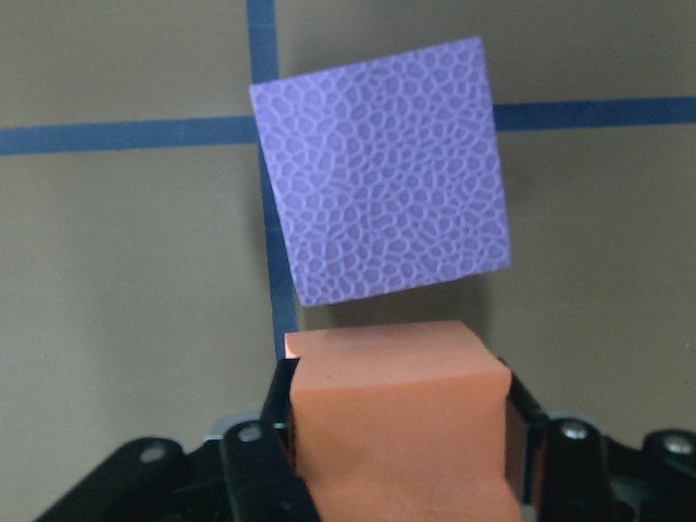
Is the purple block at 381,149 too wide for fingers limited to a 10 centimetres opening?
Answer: No.
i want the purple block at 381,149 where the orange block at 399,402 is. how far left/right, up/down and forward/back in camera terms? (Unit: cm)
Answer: Right by 0.5 centimetres; down by 6.6 centimetres; forward by 0.5 centimetres.
